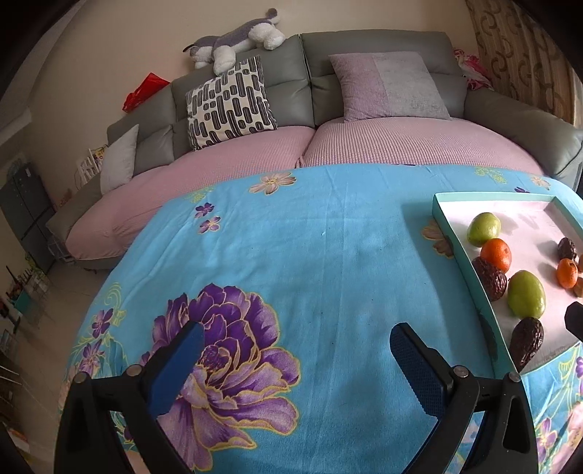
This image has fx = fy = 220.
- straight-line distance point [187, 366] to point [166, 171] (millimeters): 903
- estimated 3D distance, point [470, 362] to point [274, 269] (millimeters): 215
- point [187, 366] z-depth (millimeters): 83
